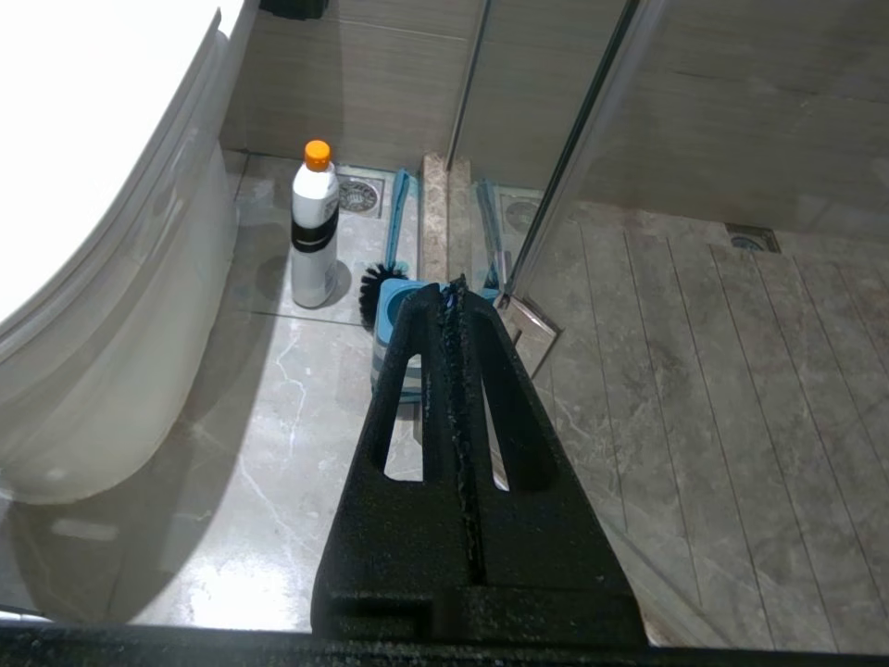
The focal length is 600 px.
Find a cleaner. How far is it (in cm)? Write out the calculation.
Position in the image: (316, 183)
Endpoints: (292, 223), (337, 224)
Size in the image = √((337 − 292)² + (224 − 223)²) = 45 px
True size ≈ 6.1 cm
Depth = focal length × true size ÷ size in the image = 600 × 6.1 ÷ 45 = 81.3 cm
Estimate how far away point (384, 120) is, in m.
1.013
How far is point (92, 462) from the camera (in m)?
0.637
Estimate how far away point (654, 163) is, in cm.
40.1
